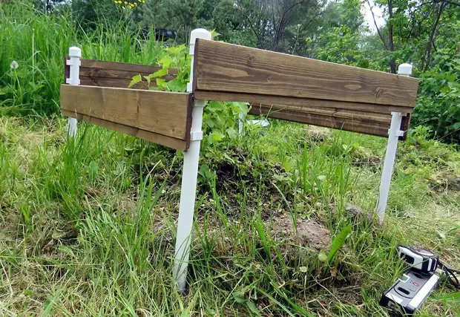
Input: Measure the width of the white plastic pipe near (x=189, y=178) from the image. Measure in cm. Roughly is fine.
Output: 3 cm.
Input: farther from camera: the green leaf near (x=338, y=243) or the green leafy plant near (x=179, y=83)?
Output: The green leafy plant.
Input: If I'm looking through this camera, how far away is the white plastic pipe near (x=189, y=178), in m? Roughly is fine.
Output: 0.90 m.
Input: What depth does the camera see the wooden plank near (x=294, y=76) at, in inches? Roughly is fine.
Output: 38 in.
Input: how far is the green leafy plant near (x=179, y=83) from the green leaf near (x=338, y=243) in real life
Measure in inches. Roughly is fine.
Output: 23 in.
